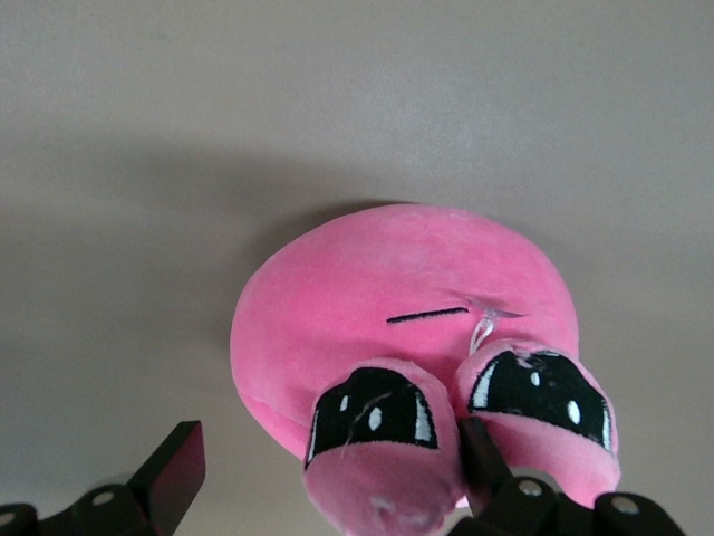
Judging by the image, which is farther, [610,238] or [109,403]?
[109,403]

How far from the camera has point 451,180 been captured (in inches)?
11.10

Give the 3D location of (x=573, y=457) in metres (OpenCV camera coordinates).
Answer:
(0.066, 0.058, 0.133)

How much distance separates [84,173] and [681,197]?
39.4cm

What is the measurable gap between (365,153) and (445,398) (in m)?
0.175

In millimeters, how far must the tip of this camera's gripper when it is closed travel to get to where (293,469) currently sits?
206

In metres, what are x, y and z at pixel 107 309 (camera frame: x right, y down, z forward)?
(-0.176, 0.028, 0.300)

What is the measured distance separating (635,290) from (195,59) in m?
0.332

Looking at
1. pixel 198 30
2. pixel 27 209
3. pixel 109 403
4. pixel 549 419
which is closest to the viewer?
pixel 549 419

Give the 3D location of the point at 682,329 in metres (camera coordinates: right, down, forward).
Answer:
(0.238, 0.044, 0.316)

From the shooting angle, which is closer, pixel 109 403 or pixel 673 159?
pixel 673 159

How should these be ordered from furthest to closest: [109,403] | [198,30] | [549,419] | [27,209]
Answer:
[109,403] > [27,209] > [198,30] > [549,419]

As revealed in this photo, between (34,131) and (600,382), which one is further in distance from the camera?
(600,382)

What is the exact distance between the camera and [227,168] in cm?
27.6

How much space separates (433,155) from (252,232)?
12.9cm

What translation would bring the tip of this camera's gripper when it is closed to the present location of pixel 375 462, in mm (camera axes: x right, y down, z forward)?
(15, -3, -38)

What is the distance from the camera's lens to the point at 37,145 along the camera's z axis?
0.269 metres

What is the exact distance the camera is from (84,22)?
251 millimetres

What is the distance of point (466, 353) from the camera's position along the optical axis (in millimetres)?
165

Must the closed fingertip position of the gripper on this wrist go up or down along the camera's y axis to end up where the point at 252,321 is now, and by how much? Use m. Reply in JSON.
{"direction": "up", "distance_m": 0.035}

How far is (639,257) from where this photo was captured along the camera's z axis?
11.80 inches

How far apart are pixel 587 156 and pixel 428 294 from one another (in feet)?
0.579

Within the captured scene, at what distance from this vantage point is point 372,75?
0.263 meters

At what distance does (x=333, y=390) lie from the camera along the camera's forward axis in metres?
0.153

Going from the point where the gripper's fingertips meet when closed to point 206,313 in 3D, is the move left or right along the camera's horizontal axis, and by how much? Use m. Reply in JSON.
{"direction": "left", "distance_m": 0.096}

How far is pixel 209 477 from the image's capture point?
340 mm

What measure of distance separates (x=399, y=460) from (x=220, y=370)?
0.725 ft
